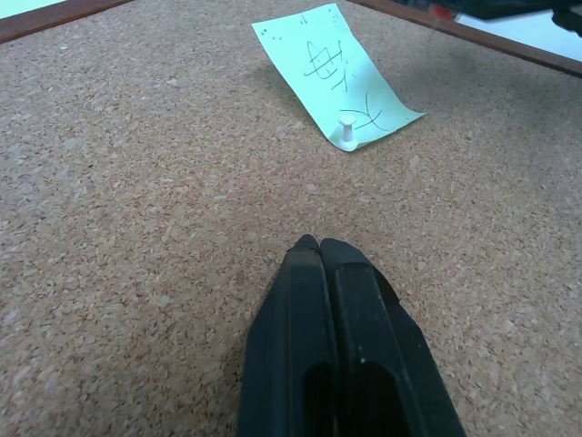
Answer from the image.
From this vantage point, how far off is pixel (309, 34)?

15.7 cm or so.

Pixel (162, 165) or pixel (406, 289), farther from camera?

Pixel (162, 165) is further away.

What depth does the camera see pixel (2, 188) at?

About 11.0 cm from the camera.

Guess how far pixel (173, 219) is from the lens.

Looks like 11.0 cm.

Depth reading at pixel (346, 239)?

Estimated at 11.3 cm.

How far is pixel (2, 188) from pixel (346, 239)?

The distance is about 10.8 cm.

